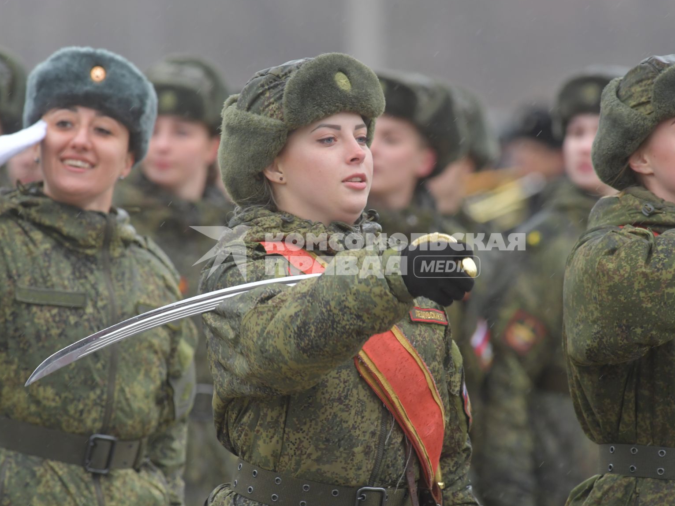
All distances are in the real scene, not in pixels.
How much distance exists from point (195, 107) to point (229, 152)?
28.4 ft

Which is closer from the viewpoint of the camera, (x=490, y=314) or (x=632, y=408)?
(x=632, y=408)

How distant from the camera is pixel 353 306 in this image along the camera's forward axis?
257 inches

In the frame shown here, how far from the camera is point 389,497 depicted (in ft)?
25.2

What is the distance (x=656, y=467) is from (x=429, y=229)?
778cm

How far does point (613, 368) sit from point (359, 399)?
121 centimetres

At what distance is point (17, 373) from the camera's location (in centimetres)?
981

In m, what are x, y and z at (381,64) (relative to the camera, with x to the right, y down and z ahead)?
(0.65, -2.79, 36.00)

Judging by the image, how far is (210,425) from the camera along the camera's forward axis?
14701mm

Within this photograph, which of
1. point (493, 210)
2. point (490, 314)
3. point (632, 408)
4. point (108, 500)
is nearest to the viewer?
point (632, 408)

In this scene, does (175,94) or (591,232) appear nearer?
(591,232)

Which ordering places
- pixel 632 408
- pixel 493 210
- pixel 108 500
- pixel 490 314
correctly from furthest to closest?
1. pixel 493 210
2. pixel 490 314
3. pixel 108 500
4. pixel 632 408

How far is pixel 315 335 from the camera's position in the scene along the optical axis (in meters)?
6.65

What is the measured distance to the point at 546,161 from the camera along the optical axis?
75.1ft

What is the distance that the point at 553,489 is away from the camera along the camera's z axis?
1584 centimetres

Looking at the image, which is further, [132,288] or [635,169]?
[132,288]

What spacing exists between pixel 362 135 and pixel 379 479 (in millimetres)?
1238

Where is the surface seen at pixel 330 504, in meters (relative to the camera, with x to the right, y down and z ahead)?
(-0.02, 0.78, 7.50)

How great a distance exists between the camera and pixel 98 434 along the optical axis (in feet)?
32.7

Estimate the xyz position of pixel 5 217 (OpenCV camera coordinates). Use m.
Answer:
(-1.41, -0.15, 10.34)

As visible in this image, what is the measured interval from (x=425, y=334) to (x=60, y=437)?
2.44m

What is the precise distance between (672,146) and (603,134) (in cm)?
35

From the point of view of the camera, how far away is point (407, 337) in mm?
7791
